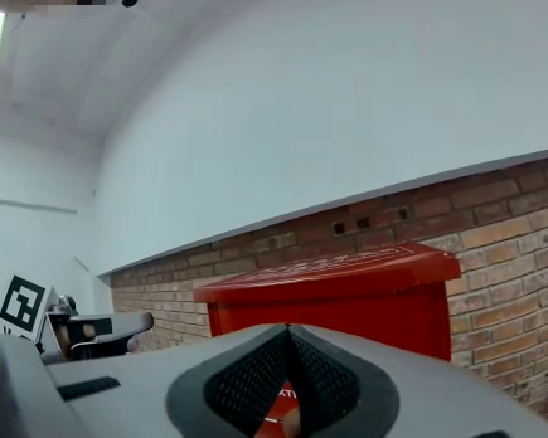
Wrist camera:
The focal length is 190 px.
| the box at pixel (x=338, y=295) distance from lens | 0.188 m |
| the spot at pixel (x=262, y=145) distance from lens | 0.606 m |
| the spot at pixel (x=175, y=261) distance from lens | 0.988 m |
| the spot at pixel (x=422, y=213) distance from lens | 0.447 m |
